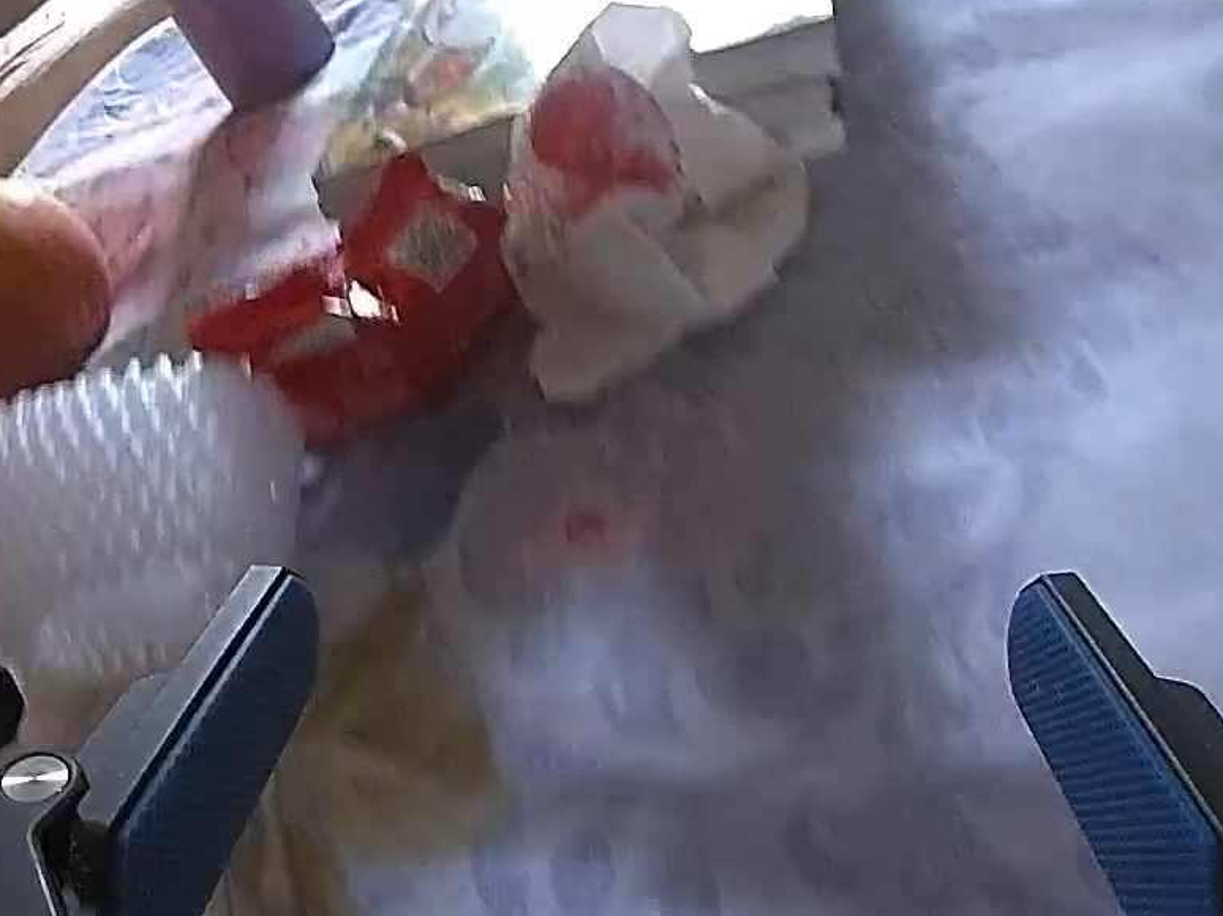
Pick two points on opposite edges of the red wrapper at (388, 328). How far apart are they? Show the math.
True size ≈ 4.1 cm
Edge pixels: (328, 252), (440, 393)
Apparent size = √((440 - 328)² + (393 - 252)²) = 180 px
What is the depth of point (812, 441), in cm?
17.5
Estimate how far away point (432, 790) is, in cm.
15.1
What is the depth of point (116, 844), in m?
0.06
